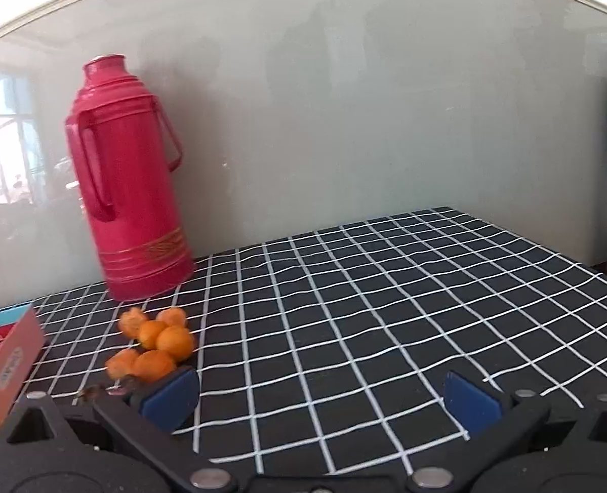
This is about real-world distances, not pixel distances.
The direct distance between pixel (107, 170) and pixel (164, 330) works out to 24.2 centimeters.
Between pixel (336, 141) and pixel (164, 330), the more distant from the lens is pixel (336, 141).
Pixel (67, 297) lies at a distance from pixel (553, 442) of about 68.1 centimeters.
Of pixel (40, 236) and pixel (107, 170), the lower depth value goes to pixel (107, 170).
The distance of pixel (40, 236) from pixel (356, 34) is about 68.2 centimeters.
Of pixel (553, 442) and pixel (356, 34), the shallower in depth is pixel (553, 442).
Pixel (67, 297) is at a depth of 55.6 centimeters.
